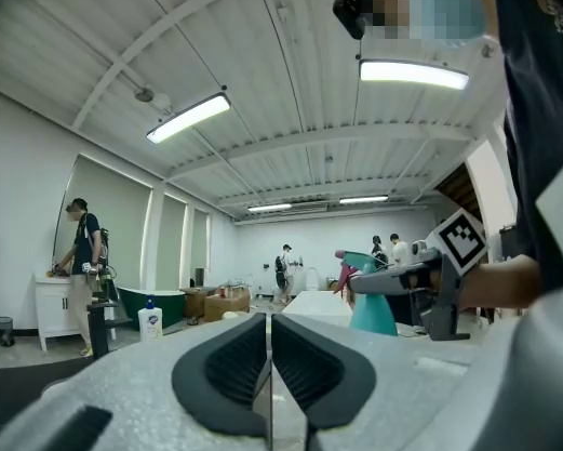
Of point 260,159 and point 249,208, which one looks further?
point 249,208

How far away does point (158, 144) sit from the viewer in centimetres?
217.8

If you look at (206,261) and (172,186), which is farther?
(206,261)

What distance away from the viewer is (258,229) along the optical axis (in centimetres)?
536.7

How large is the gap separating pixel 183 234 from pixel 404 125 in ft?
16.116

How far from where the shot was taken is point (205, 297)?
9.085 feet

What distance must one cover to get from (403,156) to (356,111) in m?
1.614

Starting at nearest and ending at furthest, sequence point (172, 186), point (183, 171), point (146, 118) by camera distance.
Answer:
point (146, 118) < point (183, 171) < point (172, 186)

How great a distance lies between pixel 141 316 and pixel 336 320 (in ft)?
5.397

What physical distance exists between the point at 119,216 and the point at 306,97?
3.487 m

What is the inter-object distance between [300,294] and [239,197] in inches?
120.74

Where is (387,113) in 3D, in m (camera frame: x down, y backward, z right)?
(-1.571, -1.833, 1.484)

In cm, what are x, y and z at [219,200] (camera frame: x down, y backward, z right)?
(-74.7, -456.4, -180.0)

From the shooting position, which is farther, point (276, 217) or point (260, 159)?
point (276, 217)

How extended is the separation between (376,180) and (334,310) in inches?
129.88

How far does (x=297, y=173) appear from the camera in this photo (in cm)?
347.8

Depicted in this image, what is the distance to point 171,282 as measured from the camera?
3092mm

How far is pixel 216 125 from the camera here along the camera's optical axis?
2.063 metres

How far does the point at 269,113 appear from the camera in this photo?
1.943 m

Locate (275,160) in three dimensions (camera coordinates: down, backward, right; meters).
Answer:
(-1.236, -2.996, -0.113)

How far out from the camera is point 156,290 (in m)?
2.663

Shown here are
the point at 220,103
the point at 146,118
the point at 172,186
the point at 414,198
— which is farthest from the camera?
the point at 414,198

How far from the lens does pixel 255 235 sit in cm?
535.4
